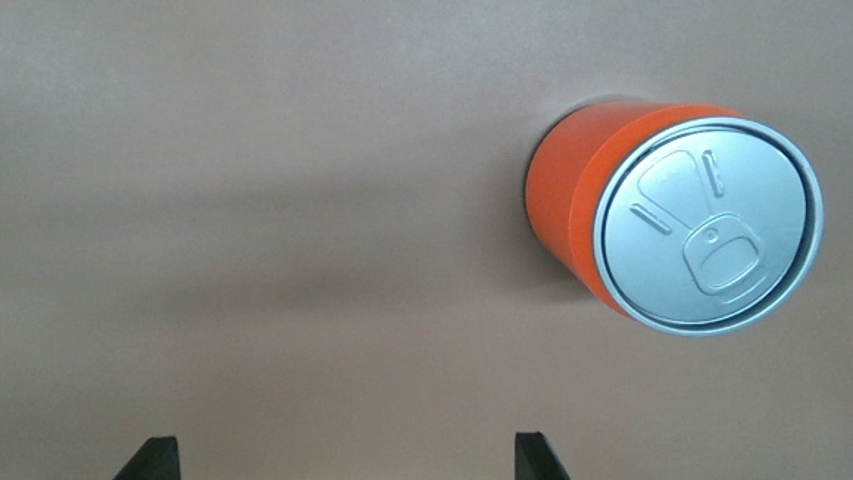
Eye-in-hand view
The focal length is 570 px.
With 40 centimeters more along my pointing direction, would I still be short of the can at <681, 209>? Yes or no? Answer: no
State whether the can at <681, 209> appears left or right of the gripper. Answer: right
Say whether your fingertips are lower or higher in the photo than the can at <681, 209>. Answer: lower
